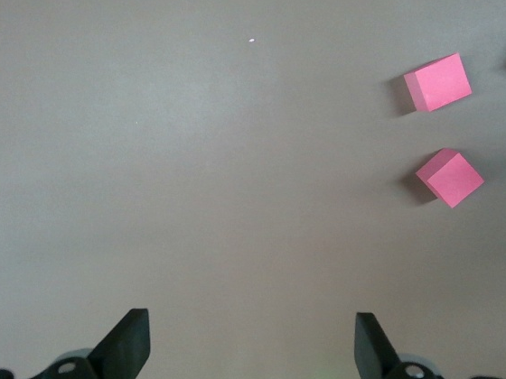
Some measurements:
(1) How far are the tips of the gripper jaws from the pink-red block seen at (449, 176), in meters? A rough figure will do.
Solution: About 0.45 m
